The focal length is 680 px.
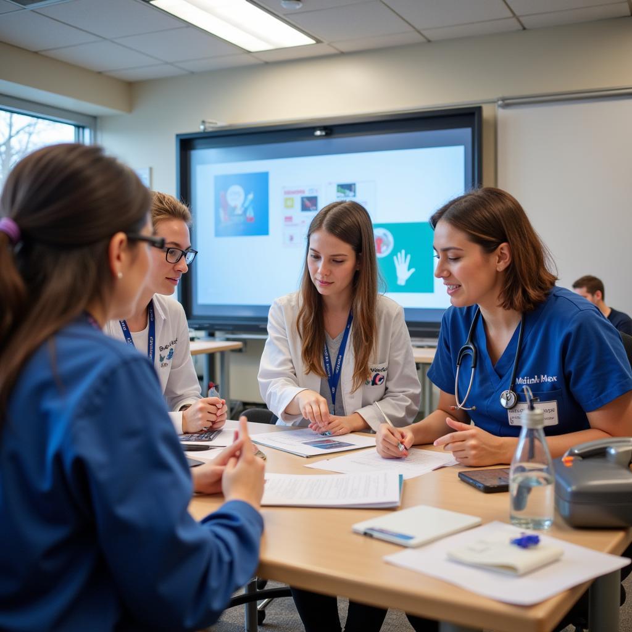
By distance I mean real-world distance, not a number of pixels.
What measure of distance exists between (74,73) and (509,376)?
192 inches

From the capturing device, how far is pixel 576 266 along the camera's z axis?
4543 millimetres

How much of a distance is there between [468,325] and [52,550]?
143cm

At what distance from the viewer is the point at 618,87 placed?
14.2 ft

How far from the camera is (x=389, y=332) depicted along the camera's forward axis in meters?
2.29

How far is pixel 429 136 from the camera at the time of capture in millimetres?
4785

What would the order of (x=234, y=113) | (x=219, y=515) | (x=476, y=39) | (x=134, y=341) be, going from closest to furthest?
(x=219, y=515)
(x=134, y=341)
(x=476, y=39)
(x=234, y=113)

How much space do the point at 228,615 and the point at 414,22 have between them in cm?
369

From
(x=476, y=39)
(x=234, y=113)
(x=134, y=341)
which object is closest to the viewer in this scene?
(x=134, y=341)

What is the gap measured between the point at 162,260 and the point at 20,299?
130cm

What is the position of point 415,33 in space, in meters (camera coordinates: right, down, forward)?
(0.68, -1.92, 4.65)

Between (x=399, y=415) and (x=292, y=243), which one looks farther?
(x=292, y=243)

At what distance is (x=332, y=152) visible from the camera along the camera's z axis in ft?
16.8

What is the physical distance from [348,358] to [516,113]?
3.09 meters

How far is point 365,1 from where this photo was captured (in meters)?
4.11

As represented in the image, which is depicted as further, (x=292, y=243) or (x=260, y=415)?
(x=292, y=243)

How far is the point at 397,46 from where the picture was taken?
16.2ft

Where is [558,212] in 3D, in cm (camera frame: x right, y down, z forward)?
(162, -69, 457)

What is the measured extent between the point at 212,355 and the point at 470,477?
13.8 ft

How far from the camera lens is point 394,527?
1120 mm

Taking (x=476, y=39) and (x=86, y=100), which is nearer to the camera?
(x=476, y=39)

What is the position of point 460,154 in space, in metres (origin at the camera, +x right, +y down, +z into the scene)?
(1.00, -1.11, 4.71)

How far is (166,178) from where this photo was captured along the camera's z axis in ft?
19.2
